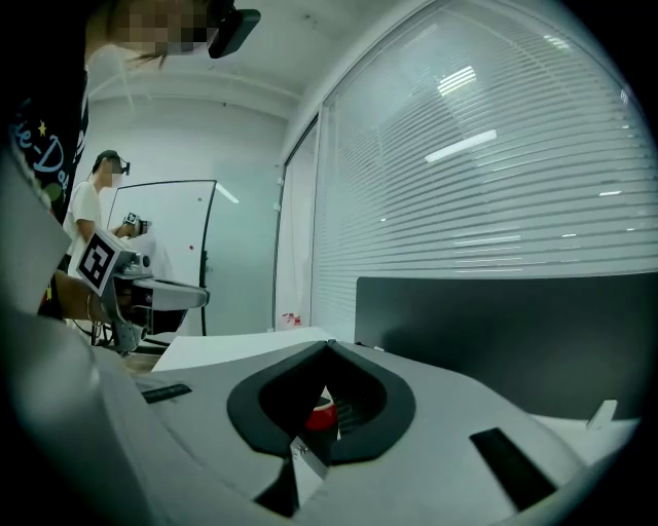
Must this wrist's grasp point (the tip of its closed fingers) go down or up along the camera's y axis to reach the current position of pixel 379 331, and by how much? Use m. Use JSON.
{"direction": "down", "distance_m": 0.134}

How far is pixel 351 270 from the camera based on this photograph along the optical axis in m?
0.573

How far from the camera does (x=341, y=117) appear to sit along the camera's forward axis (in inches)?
28.08

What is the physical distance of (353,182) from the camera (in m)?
0.597

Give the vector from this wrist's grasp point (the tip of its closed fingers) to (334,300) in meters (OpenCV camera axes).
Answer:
(0.034, 0.112, 0.536)

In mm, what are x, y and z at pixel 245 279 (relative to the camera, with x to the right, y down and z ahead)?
(-844, 190, 1467)

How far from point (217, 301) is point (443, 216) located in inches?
70.28

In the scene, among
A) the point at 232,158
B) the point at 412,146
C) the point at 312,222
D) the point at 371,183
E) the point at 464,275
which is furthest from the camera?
the point at 232,158

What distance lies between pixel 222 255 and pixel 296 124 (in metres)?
1.632

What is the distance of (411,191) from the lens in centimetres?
38.1

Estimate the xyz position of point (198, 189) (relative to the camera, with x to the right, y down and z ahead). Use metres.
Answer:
(-1.003, -0.558, 0.937)

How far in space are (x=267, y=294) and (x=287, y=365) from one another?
164.3 cm

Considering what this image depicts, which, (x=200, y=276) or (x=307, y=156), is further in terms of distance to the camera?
(x=307, y=156)

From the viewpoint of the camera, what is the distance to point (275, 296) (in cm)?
157.3

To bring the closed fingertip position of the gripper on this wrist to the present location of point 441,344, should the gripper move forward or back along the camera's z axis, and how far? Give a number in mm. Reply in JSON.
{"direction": "forward", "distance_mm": 142}

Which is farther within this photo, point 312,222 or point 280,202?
point 280,202

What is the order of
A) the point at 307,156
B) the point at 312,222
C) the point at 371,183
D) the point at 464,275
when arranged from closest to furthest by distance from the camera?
1. the point at 464,275
2. the point at 371,183
3. the point at 312,222
4. the point at 307,156

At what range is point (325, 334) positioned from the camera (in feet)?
2.087

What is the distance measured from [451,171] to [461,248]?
189 mm

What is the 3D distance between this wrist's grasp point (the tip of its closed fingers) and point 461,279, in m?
0.284

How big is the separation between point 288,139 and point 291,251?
139.1cm

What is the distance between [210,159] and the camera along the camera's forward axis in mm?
1312

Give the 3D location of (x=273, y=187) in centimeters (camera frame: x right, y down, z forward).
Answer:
(-62.3, -84.9, 163.6)

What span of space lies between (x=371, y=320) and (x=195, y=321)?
142.7cm

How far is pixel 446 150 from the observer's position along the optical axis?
0.942 feet

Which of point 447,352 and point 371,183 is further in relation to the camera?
point 371,183

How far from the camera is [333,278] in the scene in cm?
65.9
